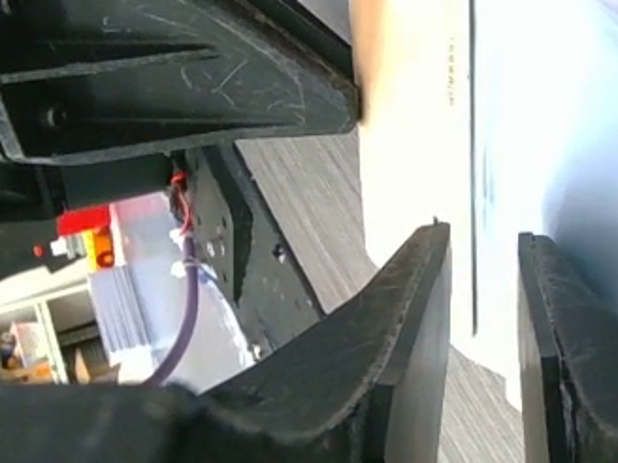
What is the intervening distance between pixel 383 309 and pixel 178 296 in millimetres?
552

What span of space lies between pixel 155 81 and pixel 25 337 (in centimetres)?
431.7

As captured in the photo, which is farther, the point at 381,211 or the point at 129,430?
the point at 381,211

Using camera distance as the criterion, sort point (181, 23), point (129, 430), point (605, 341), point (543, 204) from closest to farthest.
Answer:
point (129, 430) → point (605, 341) → point (543, 204) → point (181, 23)

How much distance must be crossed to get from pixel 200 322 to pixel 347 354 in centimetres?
47.9

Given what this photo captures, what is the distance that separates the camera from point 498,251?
6.38 inches

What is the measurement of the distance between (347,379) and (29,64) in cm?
14.3

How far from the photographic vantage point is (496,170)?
6.09 inches

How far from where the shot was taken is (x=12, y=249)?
16.59 inches

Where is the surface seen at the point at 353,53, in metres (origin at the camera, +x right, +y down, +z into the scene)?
(0.011, -0.045, 0.206)

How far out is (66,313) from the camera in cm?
446.1

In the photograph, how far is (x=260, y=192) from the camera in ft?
1.20

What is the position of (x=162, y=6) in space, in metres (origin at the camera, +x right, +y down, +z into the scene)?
(-0.032, -0.051, 0.189)

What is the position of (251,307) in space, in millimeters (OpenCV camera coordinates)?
(-25, 36, 412)

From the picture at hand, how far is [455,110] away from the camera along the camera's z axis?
0.535 feet

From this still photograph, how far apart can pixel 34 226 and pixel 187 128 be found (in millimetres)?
219

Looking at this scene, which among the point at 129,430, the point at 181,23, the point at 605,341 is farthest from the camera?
the point at 181,23

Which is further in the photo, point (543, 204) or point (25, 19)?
point (25, 19)

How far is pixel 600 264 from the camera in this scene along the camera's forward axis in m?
0.13

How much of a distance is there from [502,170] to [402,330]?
6.7 cm

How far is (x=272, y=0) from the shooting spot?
0.20 metres

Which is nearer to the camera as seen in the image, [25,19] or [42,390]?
[42,390]

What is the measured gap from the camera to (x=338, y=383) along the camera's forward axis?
3.15 inches
